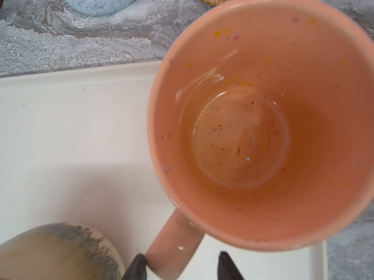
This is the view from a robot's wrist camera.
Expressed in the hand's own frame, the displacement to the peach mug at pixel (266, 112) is 6.7 centimetres to the right, 4.0 centimetres up and 8.7 centimetres forward.
